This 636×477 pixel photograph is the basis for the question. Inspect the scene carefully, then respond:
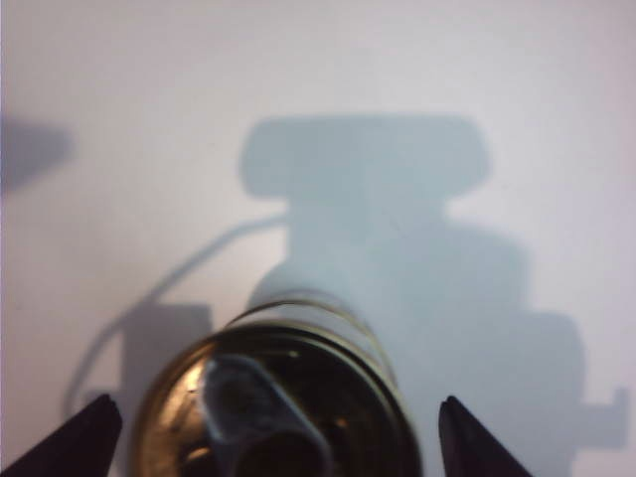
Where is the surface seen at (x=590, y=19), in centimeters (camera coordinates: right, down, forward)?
(8.9, -7.2, 15.0)

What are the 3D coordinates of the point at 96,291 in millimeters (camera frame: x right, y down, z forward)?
(-79, 19, 159)

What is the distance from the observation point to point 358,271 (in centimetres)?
15.3

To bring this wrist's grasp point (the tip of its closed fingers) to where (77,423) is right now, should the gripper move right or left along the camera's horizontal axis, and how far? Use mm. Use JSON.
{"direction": "left", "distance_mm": 37}

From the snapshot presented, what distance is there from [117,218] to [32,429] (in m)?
0.081

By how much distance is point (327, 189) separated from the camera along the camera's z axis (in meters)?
0.155

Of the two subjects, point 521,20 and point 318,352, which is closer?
point 318,352

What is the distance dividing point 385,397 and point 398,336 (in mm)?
68

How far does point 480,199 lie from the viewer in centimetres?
15.1

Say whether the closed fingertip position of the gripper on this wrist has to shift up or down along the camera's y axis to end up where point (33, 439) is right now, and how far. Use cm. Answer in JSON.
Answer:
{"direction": "down", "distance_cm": 3.5}

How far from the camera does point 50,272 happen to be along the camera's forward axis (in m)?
0.160

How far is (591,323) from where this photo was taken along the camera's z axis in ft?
0.486

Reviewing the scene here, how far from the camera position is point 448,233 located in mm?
152

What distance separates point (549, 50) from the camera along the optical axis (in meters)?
0.151

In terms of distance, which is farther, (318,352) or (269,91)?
(269,91)

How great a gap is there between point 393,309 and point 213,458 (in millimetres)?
83

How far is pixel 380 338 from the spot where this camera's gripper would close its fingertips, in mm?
63

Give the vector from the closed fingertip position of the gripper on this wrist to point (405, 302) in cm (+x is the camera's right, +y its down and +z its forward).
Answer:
(3.7, -1.5, 5.6)

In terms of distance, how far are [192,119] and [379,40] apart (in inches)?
2.75

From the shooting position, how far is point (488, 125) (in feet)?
0.497

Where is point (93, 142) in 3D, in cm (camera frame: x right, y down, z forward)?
(-8.1, -3.3, 16.0)

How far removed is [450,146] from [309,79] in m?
0.053

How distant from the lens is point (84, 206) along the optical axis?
160 millimetres
